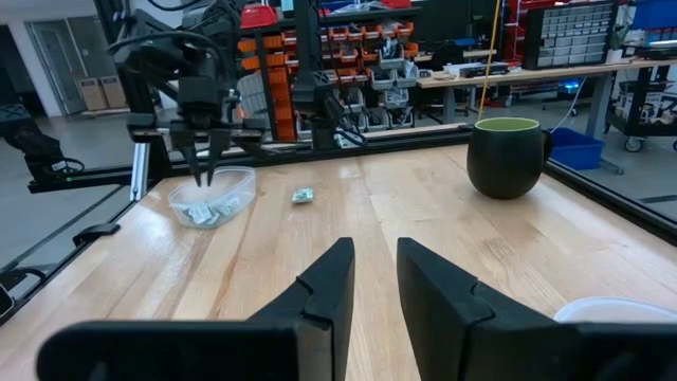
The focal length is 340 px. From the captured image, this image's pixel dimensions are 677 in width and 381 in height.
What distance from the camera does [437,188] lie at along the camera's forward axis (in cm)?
55.7

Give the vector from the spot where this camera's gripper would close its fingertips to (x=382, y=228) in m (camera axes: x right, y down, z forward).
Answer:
(0.046, 0.029, 0.352)

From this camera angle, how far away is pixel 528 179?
0.474m

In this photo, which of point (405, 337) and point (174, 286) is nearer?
point (405, 337)

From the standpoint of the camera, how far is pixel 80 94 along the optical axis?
5138 mm

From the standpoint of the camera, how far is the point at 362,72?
7.771 ft

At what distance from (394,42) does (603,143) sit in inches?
71.71

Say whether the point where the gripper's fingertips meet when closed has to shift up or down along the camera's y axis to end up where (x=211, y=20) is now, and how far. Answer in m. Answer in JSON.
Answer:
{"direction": "up", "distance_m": 0.259}

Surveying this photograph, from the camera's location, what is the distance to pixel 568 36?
2432 millimetres

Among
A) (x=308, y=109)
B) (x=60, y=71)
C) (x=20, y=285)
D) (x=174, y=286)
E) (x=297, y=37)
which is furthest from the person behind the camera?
(x=60, y=71)

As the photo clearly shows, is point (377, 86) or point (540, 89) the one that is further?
point (540, 89)

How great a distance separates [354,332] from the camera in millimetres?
302

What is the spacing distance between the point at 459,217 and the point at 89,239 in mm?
541

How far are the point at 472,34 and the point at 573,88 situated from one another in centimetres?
129.2

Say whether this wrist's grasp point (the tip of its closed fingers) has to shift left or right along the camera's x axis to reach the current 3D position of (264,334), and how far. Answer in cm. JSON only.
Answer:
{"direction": "left", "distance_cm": 1.8}

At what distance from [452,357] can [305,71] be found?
0.673 metres

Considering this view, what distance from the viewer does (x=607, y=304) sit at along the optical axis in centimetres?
23.5

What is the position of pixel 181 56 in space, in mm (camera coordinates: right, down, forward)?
(-213, -183, 459)

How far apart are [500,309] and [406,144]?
714 millimetres

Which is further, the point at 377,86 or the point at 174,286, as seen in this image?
the point at 377,86

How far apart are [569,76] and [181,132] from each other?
284.1 cm

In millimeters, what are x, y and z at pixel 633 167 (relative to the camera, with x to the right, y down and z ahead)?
(2286, -196, 2651)

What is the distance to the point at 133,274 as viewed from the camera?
0.412m

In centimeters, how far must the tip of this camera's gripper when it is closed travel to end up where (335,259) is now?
2.4

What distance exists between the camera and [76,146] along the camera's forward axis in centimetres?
370.5

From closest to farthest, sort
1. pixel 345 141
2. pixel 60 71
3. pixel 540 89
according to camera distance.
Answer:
1. pixel 345 141
2. pixel 540 89
3. pixel 60 71

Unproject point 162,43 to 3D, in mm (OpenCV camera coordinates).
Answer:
(-229, -192, 439)
